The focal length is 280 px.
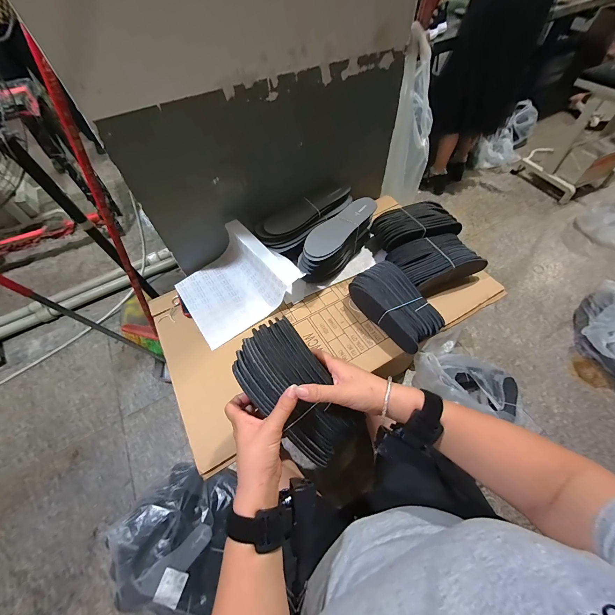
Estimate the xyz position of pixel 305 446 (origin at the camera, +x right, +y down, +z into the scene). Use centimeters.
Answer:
(-0.3, 18.2, 36.1)

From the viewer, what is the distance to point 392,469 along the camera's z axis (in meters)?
0.453

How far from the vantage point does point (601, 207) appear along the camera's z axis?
5.268ft

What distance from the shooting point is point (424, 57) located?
69.4 centimetres

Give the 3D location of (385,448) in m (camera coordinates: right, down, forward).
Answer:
(0.098, 0.177, 0.346)

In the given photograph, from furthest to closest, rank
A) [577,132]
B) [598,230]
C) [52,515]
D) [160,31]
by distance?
[577,132] → [598,230] → [52,515] → [160,31]

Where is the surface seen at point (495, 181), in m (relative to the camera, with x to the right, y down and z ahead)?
(1.354, -0.907, 1.984)

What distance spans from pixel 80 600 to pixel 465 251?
1456 millimetres

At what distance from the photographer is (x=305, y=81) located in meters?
0.524

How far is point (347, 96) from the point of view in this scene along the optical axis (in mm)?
581

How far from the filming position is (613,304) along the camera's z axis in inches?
44.01

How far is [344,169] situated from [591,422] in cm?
130.5

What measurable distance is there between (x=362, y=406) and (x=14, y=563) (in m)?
1.336

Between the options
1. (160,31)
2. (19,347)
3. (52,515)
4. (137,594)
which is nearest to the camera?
(160,31)

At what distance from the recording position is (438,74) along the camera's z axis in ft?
5.186

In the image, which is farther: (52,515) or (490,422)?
(52,515)

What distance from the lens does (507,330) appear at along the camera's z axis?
1.267m

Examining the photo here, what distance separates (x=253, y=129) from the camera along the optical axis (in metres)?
0.535

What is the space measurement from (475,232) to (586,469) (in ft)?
5.524

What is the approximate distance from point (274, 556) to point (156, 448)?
38.31 inches

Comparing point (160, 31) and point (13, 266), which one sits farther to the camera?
point (13, 266)

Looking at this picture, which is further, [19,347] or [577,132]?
[577,132]

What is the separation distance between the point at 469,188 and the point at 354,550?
7.275ft
